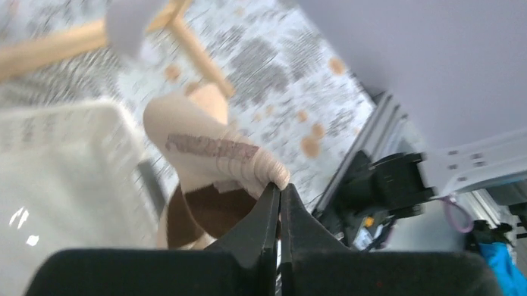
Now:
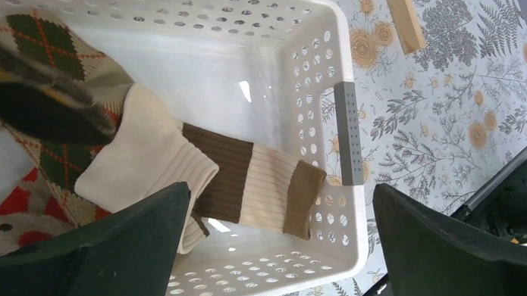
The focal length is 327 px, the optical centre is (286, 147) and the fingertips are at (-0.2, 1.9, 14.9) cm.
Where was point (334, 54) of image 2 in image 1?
[127, 140]
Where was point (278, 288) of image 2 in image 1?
out of view
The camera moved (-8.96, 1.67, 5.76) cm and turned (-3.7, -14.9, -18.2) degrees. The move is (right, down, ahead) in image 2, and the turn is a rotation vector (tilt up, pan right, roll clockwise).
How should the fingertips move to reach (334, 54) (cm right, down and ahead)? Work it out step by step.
Same point in image 1: (127, 140)
Lens distortion: small
With the camera's turn undone = (127, 140) rotated by (3.7, 14.9, 18.2) degrees = (233, 88)
Disparity in x = 233 - 334 = -101 px
Pixels from centre = 233 - 286 = -53 px
Depth = (focal length * move right - pixels from centre * move ahead) / disparity = (327 * (-8.96) - (-53) * 5.76) / (-101) = (-2929.92 - (-305.28)) / (-101) = -2624.64 / (-101) = 26.0 cm
Right of the camera = (x - centre x) * depth / focal length = (334 - 286) * 26.0 / 327 = 3.8 cm
Down from the camera = (y - centre y) * depth / focal length = (54 - 147) * 26.0 / 327 = -7.4 cm
From the fingertips = (right, down, depth) - fingertips = (3.8, -7.4, 26.0) - (-0.2, 1.9, 14.9) = (4.0, -9.3, 11.1) cm
If I closed now, would that point be between the fingertips? no
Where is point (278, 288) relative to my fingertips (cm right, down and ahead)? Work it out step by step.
Same point in image 1: out of view, so can't triangulate
Estimated depth: about 20.7 cm
Right of the camera = (x - centre x) * depth / focal length = (278 - 286) * 20.7 / 327 = -0.5 cm
Down from the camera = (y - centre y) * depth / focal length = (288 - 147) * 20.7 / 327 = 8.9 cm
From the fingertips = (right, down, depth) - fingertips = (-0.5, 8.9, 20.7) - (-0.2, 1.9, 14.9) = (-0.3, 7.0, 5.8) cm
If I closed now, would that point be between the fingertips? no
